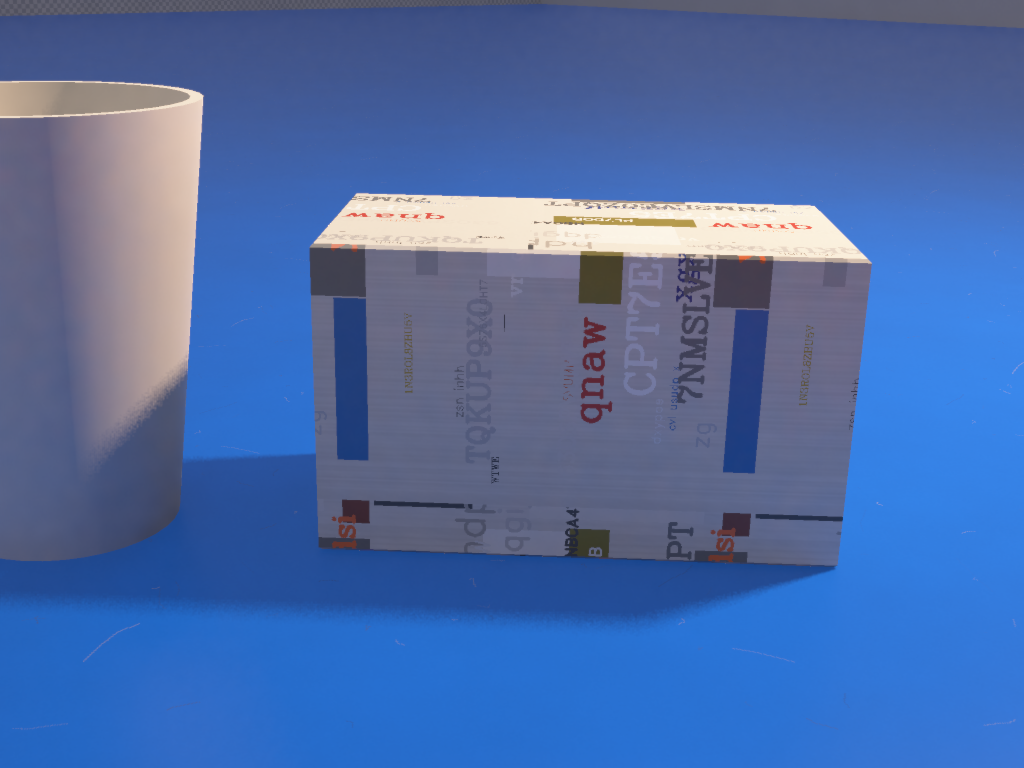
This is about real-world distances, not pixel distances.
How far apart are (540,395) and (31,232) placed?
0.384 ft

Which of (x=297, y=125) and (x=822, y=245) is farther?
(x=297, y=125)

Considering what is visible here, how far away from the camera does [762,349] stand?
0.290 meters

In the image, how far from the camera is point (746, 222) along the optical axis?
31.9cm

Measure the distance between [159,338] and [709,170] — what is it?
0.641m

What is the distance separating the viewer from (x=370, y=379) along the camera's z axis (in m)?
0.296

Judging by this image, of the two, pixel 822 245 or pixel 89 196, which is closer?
pixel 89 196

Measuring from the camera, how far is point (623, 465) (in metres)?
0.300

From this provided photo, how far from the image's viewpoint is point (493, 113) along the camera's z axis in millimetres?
1176

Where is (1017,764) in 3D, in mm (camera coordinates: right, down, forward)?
(93, 70, 233)

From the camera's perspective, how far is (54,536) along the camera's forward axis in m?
0.299

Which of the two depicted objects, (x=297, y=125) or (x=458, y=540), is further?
(x=297, y=125)

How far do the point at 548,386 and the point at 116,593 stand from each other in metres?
0.109

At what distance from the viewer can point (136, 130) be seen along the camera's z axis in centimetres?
27.3

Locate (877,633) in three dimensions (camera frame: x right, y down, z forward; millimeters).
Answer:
(80, 55, 277)

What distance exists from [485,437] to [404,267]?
1.76 inches

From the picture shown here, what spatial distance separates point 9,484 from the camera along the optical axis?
0.293 metres
